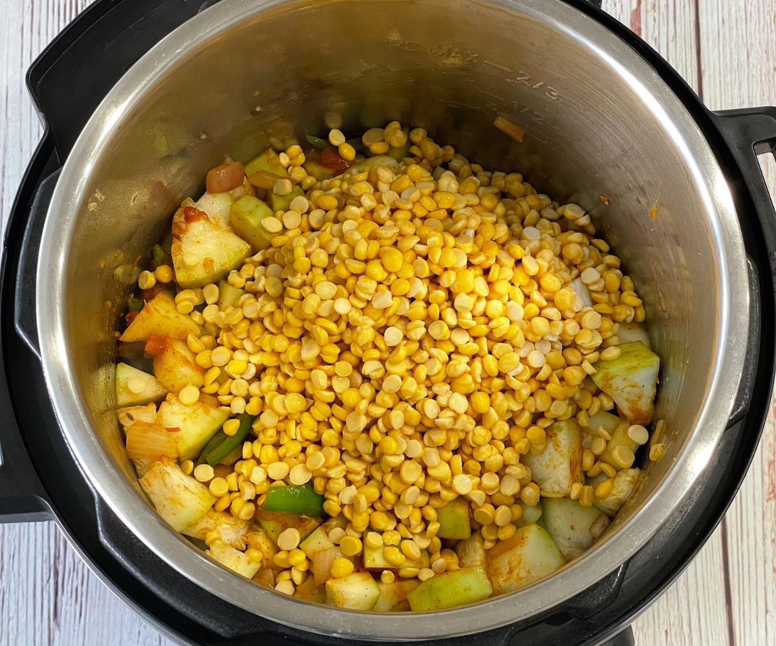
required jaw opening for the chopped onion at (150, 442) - 0.014 m
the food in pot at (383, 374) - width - 0.211 m
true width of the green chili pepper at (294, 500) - 0.011 m
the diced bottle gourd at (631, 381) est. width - 0.024 m
